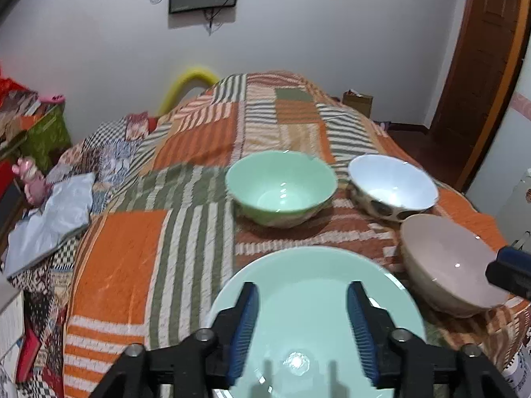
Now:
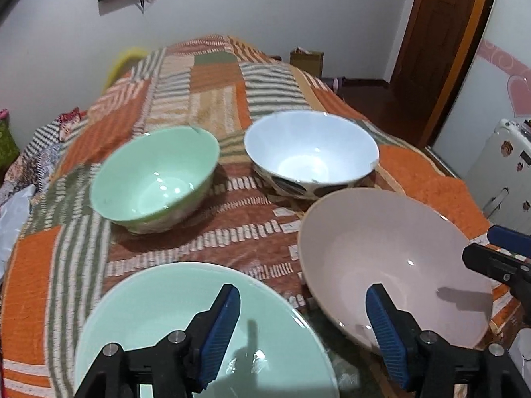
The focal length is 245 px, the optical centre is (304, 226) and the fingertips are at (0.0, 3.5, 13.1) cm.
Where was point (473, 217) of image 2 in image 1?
[499, 242]
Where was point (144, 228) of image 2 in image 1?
[278, 221]
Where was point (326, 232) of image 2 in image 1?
[414, 240]
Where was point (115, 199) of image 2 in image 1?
[243, 196]
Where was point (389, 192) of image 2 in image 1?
[446, 219]
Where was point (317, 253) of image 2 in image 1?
[412, 252]
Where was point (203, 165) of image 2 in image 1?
[320, 185]
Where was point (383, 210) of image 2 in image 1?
[445, 230]
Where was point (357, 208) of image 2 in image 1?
[430, 227]
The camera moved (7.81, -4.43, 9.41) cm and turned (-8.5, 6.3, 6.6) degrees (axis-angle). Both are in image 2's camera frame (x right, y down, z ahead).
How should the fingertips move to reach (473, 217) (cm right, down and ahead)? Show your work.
Match in image 1: (499, 242)
Lens distortion: noticeable, but triangulation still works here
With the camera's turn undone = (499, 242) rotated by (8.5, -6.3, -6.6) degrees = (458, 186)
Disparity in y = 186 - 217 = -31 px
Pixels from centre = 186 - 226 = -40 px
Depth = (focal length · move down - pixels from centre · move ahead) / disparity = (245 · (-4.43) - (-40) · 9.41) / (-31) = (-1085.35 - (-376.4)) / (-31) = -708.95 / (-31) = 22.9 cm
Right of the camera ≈ 19.0 cm
Down from the camera ≈ -1.0 cm
From the fingertips = (right, down, depth) - fingertips = (19.0, -1.0, 22.9) - (0.0, 3.5, 13.1) = (19.0, -4.5, 9.8) cm
Between the fingers? no
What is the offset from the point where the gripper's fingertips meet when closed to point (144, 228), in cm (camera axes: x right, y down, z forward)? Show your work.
Match in image 1: (278, 221)
Lens distortion: too large to triangulate
Depth ≈ 18.0 cm
Right of the camera ≈ -13.9 cm
Down from the camera ≈ 0.2 cm
From the fingertips = (right, down, depth) - fingertips = (-13.9, 0.2, 18.0) - (0.0, 3.5, 13.1) = (-13.9, -3.3, 4.9) cm
Between the fingers? no
